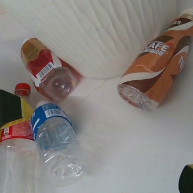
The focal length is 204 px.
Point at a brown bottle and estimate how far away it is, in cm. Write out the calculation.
Position in the image: (156, 64)
Edges: (147, 45), (182, 68)
Apparent span = sqrt((182 - 147)^2 + (68 - 45)^2) = 42 px
Actual span ≈ 5.3 cm
Depth = focal length * actual span / apparent span = 204 * 5.3 / 42 = 25.7 cm
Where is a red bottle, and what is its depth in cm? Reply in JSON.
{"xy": [45, 69], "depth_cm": 34.1}
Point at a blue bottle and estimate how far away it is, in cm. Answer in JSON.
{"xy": [53, 143], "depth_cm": 26.7}
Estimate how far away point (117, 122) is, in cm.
30.2
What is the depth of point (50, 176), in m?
0.26
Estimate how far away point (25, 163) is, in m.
0.34
